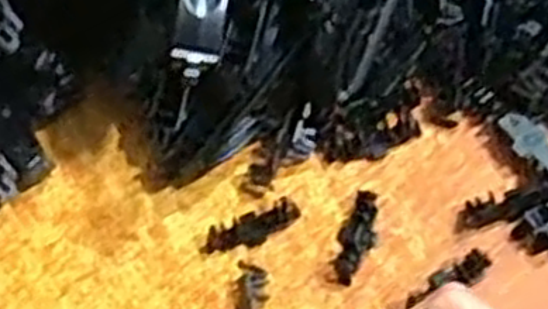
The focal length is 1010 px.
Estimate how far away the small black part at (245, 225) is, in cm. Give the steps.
Opposite edges: (201, 251), (300, 210)
True span ≈ 3.9 cm
Apparent span = √((300 − 201)² + (251 − 210)²) = 107 px
Distance from the camera = focal length × true span ÷ apparent span = 1010 × 3.9 ÷ 107 = 36.8 cm
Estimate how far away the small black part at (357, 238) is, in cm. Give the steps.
Opposite edges: (376, 196), (335, 281)
True span ≈ 3.4 cm
Apparent span = √((376 − 335)² + (281 − 196)²) = 94 px
Distance from the camera = focal length × true span ÷ apparent span = 1010 × 3.4 ÷ 94 = 36.5 cm
